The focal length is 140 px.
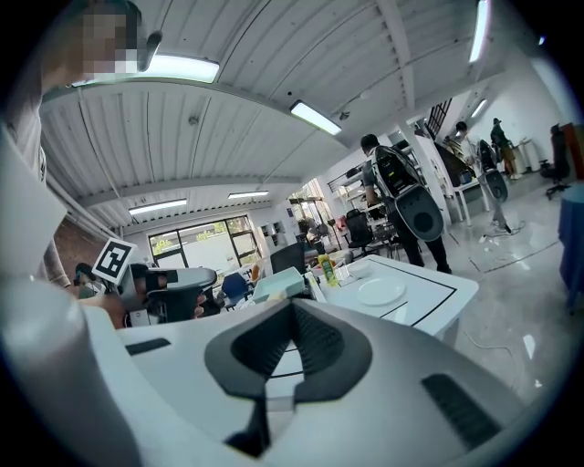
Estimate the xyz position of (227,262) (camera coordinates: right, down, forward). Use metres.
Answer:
(-2.064, 0.956, 4.168)

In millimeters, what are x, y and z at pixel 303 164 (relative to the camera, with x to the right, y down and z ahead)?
(327, -1894, 3594)

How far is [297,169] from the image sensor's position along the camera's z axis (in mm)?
3737

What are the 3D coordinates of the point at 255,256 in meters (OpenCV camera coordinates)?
(-1.204, 0.814, 4.531)

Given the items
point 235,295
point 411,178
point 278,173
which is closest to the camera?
point 411,178

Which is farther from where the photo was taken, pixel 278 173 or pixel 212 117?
pixel 278 173

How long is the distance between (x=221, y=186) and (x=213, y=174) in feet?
1.098

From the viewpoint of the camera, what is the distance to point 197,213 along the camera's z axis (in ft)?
12.467

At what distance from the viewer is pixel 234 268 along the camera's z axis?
4.220m

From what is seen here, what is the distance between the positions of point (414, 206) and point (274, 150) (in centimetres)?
262.9

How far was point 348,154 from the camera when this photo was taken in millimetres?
3206

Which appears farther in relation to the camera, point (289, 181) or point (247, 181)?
point (289, 181)

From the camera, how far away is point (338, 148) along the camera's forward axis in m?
3.168

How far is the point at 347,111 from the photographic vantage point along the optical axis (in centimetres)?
164.3

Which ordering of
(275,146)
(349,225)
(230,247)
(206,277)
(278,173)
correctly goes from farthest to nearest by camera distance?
(230,247) → (278,173) → (349,225) → (275,146) → (206,277)

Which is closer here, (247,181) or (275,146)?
(275,146)

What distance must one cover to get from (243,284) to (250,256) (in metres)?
2.276

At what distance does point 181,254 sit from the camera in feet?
11.565

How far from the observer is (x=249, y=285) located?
2259 mm

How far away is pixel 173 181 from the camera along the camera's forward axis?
2110 millimetres

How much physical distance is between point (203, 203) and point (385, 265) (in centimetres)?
435.7

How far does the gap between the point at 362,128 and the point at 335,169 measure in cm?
238.5

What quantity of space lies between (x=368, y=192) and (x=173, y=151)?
8.883 ft
